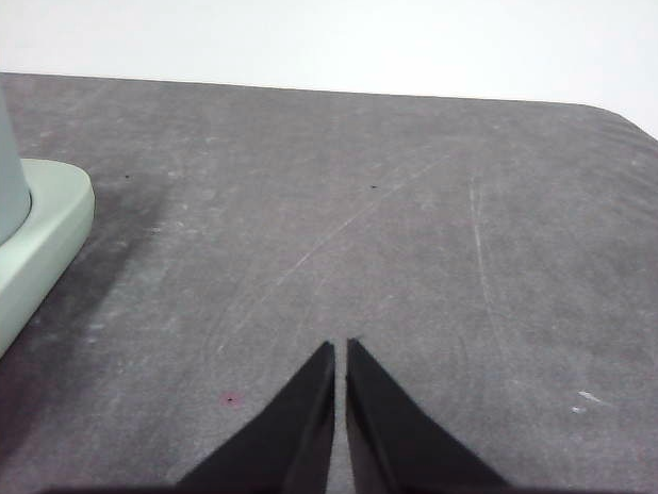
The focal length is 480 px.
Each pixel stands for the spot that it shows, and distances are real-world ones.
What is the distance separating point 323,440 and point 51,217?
0.809 ft

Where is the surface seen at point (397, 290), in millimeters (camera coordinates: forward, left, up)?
(329, -47, -30)

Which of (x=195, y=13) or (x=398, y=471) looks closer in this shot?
(x=398, y=471)

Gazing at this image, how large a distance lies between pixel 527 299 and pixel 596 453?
114 mm

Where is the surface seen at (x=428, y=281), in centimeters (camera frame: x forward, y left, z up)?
(33.9, -7.1, -2.5)

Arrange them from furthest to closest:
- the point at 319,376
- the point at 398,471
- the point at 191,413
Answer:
the point at 191,413
the point at 319,376
the point at 398,471

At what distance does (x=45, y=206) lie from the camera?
28.7cm

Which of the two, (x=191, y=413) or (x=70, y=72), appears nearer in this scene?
(x=191, y=413)

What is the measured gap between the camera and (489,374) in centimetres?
27.2

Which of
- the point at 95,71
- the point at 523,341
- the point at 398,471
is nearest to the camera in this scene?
the point at 398,471

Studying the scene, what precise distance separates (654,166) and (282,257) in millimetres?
451

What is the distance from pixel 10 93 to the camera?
60.0 cm

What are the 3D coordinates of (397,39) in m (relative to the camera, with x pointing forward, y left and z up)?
(0.651, -0.093, 0.282)

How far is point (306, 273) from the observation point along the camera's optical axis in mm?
339

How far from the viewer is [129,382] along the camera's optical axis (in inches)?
9.99

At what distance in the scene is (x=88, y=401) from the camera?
242 millimetres

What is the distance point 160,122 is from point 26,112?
15.2 centimetres

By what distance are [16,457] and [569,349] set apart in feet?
0.971

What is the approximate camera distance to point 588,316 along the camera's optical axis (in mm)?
318

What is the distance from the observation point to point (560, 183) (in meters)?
0.482

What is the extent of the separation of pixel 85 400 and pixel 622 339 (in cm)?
31.2

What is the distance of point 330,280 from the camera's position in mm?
333

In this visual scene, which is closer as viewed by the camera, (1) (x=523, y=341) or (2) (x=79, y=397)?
(2) (x=79, y=397)
